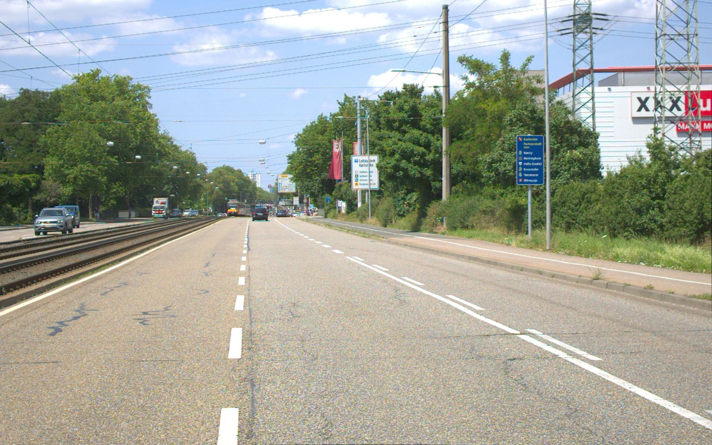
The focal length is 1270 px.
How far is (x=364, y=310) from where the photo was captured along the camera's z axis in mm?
18237

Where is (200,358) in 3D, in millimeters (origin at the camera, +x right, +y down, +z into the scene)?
(-1517, 1383, 12615)

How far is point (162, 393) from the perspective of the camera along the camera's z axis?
10.3m

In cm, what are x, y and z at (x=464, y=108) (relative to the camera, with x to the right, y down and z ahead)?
(546, -536, 6233)

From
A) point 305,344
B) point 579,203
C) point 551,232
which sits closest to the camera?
point 305,344

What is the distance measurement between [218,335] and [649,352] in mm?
4947

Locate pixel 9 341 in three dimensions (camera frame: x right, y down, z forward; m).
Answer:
(-3.87, 1.38, 14.29)

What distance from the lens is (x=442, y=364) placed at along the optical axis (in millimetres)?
12083

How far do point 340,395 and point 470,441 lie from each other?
2.18 meters

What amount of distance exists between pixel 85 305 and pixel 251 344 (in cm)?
614

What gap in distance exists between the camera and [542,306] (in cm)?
1887

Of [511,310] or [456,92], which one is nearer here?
[511,310]

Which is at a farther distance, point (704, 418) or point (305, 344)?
point (305, 344)

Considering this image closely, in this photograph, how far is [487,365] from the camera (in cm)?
1208

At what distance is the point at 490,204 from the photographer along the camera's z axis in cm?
5829

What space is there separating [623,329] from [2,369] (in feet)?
24.2

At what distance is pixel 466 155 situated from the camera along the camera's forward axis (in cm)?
6183

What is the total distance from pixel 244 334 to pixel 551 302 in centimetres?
644

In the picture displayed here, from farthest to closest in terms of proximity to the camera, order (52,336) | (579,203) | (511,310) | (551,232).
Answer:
(579,203) > (551,232) > (511,310) > (52,336)

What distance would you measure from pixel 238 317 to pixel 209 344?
133 inches

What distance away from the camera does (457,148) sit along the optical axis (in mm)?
62140

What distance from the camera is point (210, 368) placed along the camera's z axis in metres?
11.8

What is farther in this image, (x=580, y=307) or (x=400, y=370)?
(x=580, y=307)
